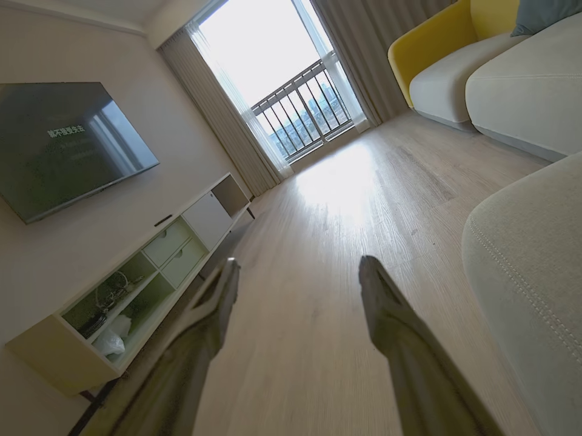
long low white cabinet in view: true
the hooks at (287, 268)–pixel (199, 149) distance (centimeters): no hooks in this image
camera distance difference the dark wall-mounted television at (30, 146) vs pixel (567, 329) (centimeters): 125
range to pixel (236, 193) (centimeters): 259
